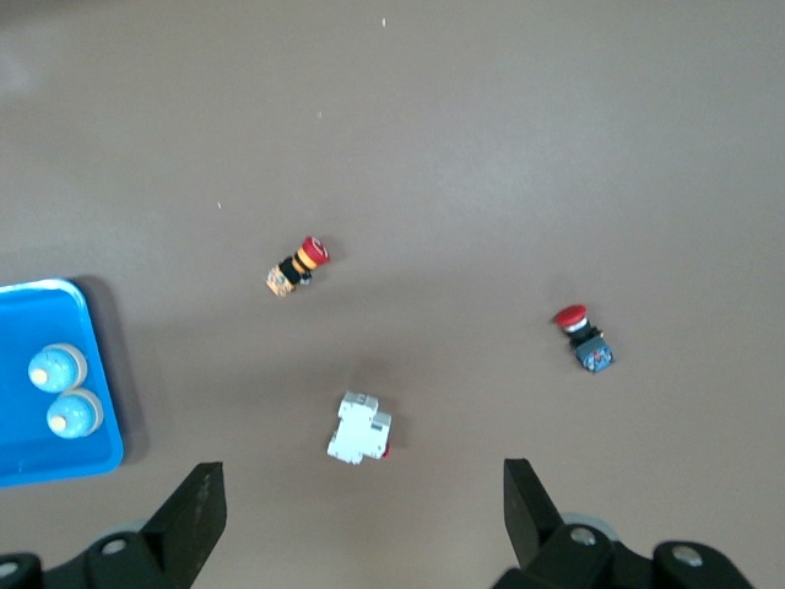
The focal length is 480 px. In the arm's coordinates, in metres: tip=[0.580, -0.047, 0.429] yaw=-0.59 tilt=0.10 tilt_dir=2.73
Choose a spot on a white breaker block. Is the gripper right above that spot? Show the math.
White breaker block: at (358, 431)
Going straight down, the gripper lands at: (416, 298)
Error right in the image ≈ -0.070 m
Error up in the image ≈ -0.161 m
Image right, in the arm's axes = (cos(yaw), sin(yaw)) = (cos(-0.59), sin(-0.59)) = (0.831, -0.556)
Image up, in the arm's axes = (-sin(yaw), cos(yaw)) = (0.556, 0.831)
Move = error right * image right + error up * image up = -0.070 * (0.831, -0.556) + (-0.161) * (0.556, 0.831) = (-0.148, -0.095) m
New position = tip + move = (0.580, -0.047) + (-0.148, -0.095) = (0.432, -0.142) m
Length of the move = sqrt((-0.148)^2 + (-0.095)^2) = 0.176 m
Lined up (within 0.02 m)? 0.176 >= 0.02, so no
